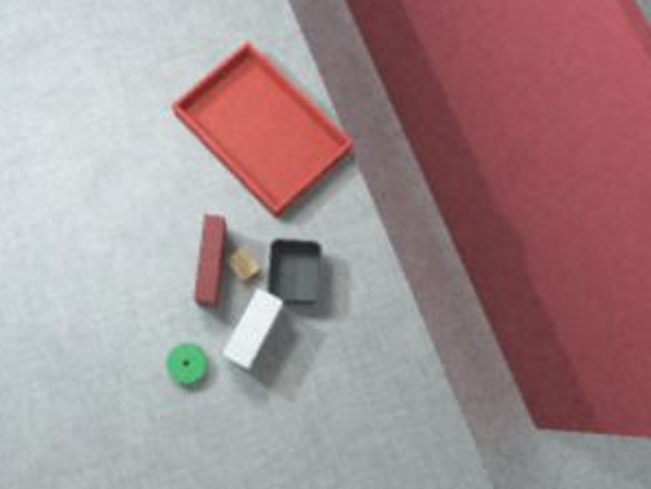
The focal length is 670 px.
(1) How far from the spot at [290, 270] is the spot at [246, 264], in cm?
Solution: 5.9
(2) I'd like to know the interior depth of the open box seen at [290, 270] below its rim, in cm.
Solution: 3.8
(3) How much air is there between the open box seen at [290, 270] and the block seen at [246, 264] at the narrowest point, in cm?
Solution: 1.0
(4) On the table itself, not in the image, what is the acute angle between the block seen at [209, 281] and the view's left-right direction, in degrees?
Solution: 85
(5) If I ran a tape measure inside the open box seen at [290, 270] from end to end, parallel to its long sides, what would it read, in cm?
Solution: 7.2
